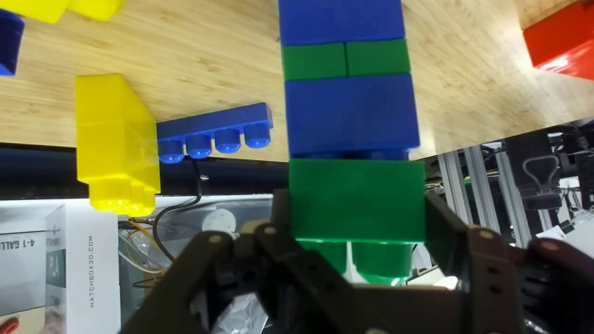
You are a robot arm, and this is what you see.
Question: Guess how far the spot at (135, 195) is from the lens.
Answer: 266 millimeters

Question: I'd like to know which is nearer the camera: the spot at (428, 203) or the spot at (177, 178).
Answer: the spot at (428, 203)

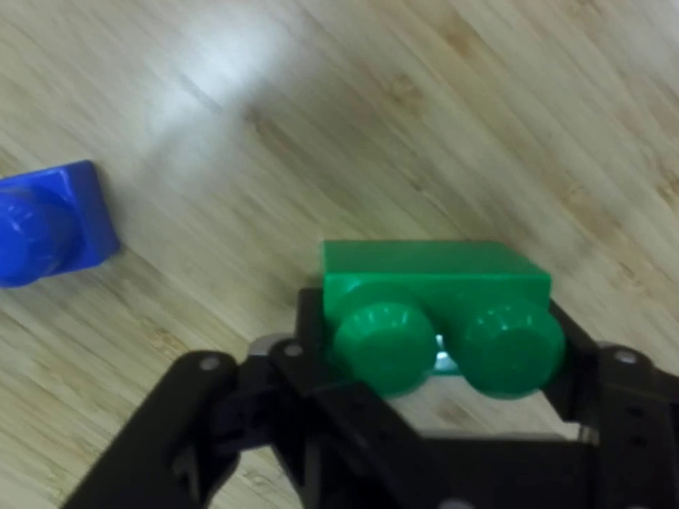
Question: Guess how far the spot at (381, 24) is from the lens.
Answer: 163 millimeters

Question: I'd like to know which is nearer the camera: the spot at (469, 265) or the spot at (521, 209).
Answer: the spot at (469, 265)

